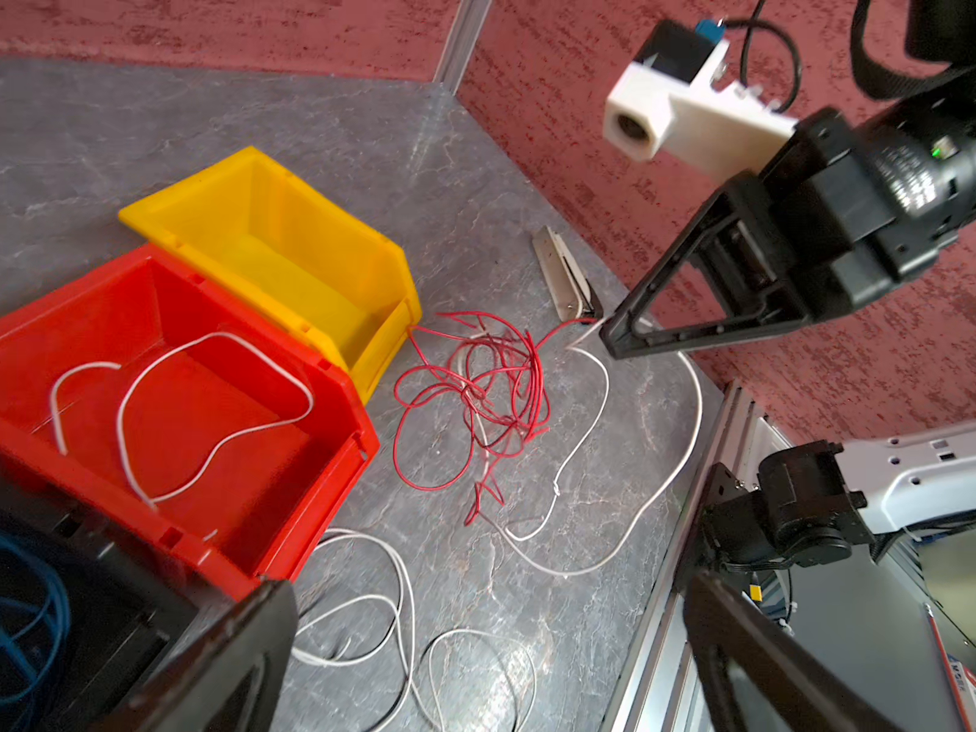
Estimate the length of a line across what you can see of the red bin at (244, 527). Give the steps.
Real size ≈ 12.4 cm
Edge pixels: (82, 501), (220, 288)
Apparent size = √((220 − 82)² + (501 − 288)²) = 254 px
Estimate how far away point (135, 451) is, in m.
0.25
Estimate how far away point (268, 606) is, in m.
0.09
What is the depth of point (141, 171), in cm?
35.9
